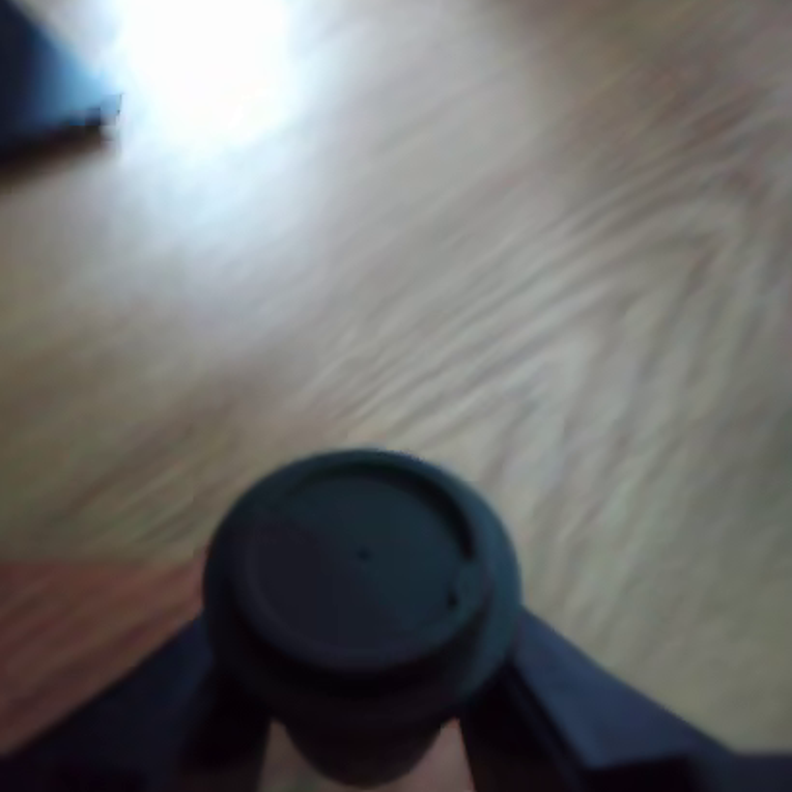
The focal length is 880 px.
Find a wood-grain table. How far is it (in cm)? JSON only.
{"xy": [510, 273], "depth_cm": 22.0}
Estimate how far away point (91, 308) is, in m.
0.195
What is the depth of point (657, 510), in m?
0.184
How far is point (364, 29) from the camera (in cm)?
27.5
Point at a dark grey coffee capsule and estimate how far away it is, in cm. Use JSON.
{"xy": [360, 594], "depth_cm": 8.7}
